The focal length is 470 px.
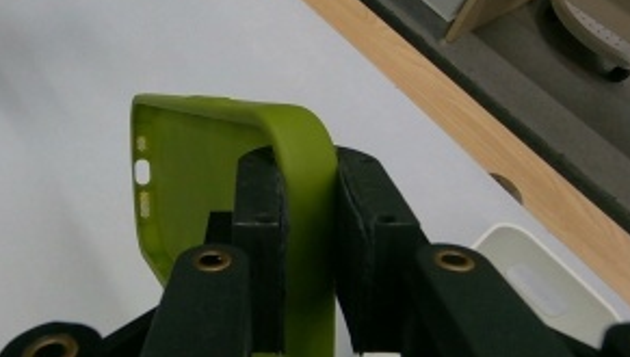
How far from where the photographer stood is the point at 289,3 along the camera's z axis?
0.55 meters

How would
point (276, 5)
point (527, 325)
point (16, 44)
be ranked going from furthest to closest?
point (276, 5) > point (16, 44) > point (527, 325)

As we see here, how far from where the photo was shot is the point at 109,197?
352 mm

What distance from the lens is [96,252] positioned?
0.33m

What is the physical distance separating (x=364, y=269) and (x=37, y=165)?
355 millimetres

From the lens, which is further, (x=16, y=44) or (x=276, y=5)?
(x=276, y=5)

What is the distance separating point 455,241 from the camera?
418 mm

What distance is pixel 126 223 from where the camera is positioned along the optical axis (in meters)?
0.34

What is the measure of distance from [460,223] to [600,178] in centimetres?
126.7

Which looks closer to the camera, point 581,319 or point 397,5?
point 581,319

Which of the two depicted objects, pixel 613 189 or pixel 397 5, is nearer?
pixel 613 189

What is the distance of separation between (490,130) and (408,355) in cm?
50.5

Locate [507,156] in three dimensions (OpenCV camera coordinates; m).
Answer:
(0.203, -0.024, 0.524)

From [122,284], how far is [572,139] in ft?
5.08

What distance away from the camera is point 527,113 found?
1.56 meters

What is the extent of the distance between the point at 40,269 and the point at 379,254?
0.31 m

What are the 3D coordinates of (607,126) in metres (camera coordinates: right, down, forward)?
(0.938, -0.171, 1.621)

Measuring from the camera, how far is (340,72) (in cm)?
50.1

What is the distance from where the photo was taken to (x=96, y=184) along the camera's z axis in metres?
0.35

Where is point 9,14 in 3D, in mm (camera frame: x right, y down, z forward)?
(-300, -162, 424)

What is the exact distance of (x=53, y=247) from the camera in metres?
0.32

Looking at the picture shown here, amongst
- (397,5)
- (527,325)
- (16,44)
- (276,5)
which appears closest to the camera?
(527,325)

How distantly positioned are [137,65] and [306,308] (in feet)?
1.32
